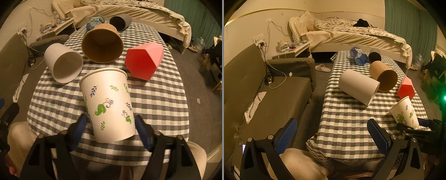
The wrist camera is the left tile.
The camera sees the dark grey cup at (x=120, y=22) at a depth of 9.9 inches.
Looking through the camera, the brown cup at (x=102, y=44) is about 8.4 inches away.
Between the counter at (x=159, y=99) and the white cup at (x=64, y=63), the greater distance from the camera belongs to the white cup.
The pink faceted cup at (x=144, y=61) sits 5.1 inches from the camera.
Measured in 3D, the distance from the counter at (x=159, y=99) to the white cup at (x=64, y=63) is 9.1 inches.
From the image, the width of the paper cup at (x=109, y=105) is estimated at 2.2 inches.
